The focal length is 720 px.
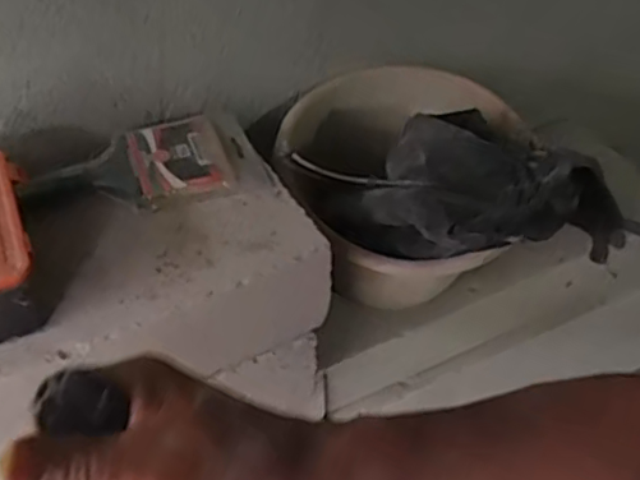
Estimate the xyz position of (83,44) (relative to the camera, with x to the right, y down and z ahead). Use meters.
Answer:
(-0.200, -0.166, 0.602)

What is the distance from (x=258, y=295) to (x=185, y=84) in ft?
0.78

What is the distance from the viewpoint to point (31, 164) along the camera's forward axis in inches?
25.51

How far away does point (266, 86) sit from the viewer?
2.350 ft

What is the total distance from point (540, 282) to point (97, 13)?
0.56m

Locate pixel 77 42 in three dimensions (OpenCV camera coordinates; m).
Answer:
(-0.204, -0.166, 0.598)

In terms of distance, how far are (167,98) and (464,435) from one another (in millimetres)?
466

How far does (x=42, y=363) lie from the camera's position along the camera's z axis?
49.2 cm

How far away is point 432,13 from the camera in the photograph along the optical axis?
4.565ft

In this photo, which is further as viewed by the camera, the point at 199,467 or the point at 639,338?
the point at 639,338

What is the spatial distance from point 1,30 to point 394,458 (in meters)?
0.46

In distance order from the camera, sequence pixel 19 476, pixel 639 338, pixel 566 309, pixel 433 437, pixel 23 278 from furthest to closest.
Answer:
pixel 639 338, pixel 566 309, pixel 23 278, pixel 433 437, pixel 19 476

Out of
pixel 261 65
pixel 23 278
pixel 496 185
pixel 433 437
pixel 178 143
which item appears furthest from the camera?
pixel 261 65

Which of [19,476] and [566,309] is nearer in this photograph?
[19,476]

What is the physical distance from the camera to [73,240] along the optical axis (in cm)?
55.6

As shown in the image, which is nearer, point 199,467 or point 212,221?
point 199,467

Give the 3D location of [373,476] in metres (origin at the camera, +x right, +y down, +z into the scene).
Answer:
(0.022, 0.097, 0.297)

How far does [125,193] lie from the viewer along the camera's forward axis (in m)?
0.59

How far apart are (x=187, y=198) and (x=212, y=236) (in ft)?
0.15

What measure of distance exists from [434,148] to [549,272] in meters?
0.28

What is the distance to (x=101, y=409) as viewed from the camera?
0.893 feet

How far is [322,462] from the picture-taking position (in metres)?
0.29

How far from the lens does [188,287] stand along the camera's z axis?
53.9 centimetres
